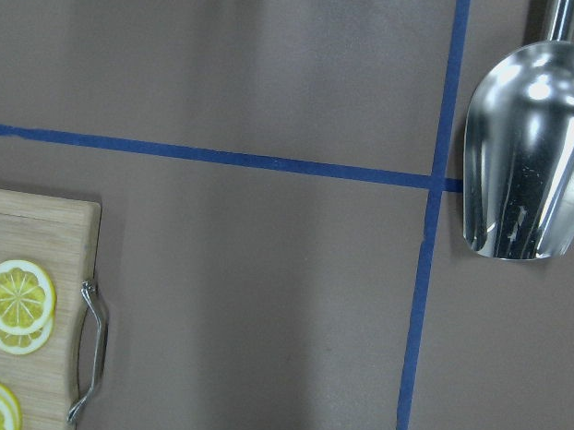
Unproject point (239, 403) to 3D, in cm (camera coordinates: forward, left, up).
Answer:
(34.1, 3.8, -15.1)

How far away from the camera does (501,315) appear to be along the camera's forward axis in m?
0.318

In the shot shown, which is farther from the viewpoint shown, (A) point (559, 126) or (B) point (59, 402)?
(B) point (59, 402)

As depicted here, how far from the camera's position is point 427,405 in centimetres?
32.5

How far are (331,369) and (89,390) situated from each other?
0.195 meters

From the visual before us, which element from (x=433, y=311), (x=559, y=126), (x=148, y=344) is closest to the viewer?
(x=559, y=126)

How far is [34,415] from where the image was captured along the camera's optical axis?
0.341 metres

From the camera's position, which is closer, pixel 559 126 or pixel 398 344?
pixel 559 126

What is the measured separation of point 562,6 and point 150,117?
0.999 ft

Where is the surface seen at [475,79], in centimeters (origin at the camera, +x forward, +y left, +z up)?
(31.6, -14.0, 10.0)

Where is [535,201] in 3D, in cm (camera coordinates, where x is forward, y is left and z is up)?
(29.2, -17.0, 0.9)

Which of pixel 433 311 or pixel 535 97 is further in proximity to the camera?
pixel 433 311

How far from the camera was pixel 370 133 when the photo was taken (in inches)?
12.81

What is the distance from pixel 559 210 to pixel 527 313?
0.264ft

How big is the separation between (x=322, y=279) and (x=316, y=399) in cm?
9.4

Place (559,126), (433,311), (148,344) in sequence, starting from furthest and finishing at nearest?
(148,344) → (433,311) → (559,126)

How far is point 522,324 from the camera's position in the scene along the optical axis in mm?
317

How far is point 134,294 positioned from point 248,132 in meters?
0.161

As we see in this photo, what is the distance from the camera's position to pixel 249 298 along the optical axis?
0.338 metres

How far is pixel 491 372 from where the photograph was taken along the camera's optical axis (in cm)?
32.0

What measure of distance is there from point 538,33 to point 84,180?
0.368 m

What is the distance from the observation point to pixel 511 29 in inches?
12.31

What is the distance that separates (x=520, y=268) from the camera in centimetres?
31.6
